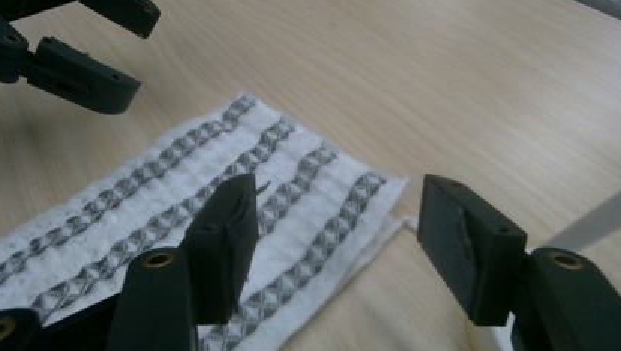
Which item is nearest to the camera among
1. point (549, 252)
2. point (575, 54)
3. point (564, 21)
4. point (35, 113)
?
point (549, 252)

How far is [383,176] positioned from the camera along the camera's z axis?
0.19 metres

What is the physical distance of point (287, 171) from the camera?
196mm

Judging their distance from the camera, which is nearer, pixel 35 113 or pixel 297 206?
pixel 297 206

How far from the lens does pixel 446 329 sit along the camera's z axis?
0.15 metres

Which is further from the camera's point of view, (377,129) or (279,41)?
(279,41)

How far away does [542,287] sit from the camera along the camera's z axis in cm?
6.1

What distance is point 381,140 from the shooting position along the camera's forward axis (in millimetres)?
211

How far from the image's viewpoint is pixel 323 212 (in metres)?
0.18

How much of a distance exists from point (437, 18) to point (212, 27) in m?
0.20

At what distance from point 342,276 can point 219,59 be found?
19.3 centimetres

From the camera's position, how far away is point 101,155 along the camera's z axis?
0.668 ft

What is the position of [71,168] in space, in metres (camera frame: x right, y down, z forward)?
(-0.147, -0.004, 0.198)

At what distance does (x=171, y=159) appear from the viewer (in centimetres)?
20.1

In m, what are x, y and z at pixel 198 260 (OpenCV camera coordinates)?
(-0.024, 0.018, 0.069)

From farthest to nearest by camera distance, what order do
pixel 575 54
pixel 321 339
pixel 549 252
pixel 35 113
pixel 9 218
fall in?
pixel 575 54 → pixel 35 113 → pixel 9 218 → pixel 321 339 → pixel 549 252

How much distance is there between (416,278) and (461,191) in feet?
0.28

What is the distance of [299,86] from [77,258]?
172 mm

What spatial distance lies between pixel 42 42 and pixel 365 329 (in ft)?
0.62

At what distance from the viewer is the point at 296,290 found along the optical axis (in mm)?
158

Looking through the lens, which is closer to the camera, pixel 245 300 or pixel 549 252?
pixel 549 252

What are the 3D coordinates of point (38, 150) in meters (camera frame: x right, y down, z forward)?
(-0.174, -0.016, 0.206)

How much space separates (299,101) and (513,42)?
7.52 inches
